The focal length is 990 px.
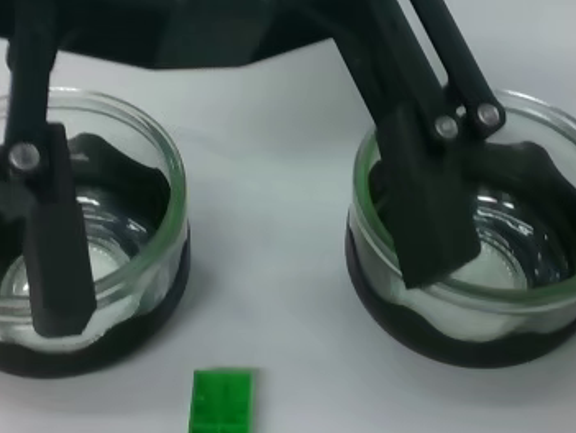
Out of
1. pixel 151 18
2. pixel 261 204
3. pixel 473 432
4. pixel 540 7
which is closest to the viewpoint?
pixel 151 18

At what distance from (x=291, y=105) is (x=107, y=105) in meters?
0.083

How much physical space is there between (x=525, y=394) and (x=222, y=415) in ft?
0.277

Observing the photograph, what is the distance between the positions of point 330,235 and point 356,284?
2.8 centimetres

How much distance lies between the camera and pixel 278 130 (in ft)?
1.094

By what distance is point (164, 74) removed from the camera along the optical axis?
34.9 centimetres

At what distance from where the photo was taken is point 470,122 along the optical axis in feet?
0.658

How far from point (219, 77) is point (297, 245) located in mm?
77

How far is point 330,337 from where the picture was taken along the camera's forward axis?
286mm

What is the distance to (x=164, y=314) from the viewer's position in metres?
0.270

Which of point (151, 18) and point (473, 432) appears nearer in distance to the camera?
point (151, 18)

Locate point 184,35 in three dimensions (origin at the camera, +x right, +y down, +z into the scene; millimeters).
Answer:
(-20, -34, 188)

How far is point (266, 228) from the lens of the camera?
308mm

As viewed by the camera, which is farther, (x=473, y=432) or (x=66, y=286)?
(x=473, y=432)

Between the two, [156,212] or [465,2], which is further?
[465,2]

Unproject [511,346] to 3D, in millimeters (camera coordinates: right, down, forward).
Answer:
(59, 34, 263)

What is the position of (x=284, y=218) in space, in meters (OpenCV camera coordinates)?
(-0.001, 0.001, 0.311)

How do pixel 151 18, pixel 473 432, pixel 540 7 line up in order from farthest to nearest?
pixel 540 7, pixel 473 432, pixel 151 18

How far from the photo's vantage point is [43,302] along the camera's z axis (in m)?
0.182

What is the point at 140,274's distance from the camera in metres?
0.242

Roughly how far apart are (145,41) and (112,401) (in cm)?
11.8

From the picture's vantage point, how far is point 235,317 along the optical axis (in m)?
0.289

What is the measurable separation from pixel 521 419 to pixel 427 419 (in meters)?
0.025
